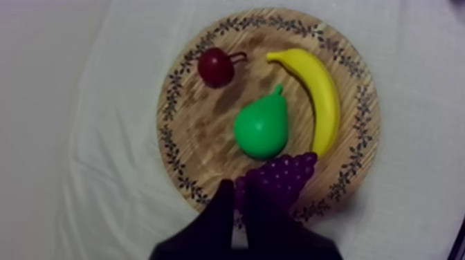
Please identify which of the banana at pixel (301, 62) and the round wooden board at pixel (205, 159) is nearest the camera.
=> banana
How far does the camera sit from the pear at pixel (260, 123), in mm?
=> 317
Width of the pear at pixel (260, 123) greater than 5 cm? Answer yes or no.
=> Yes.
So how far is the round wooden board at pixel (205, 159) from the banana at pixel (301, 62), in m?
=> 0.20
